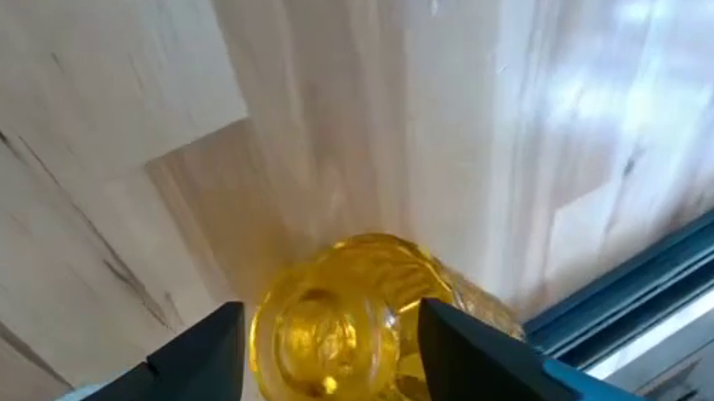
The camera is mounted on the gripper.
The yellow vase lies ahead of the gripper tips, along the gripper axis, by 14 mm.
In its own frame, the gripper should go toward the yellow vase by 2 mm to the right and 24 mm down.
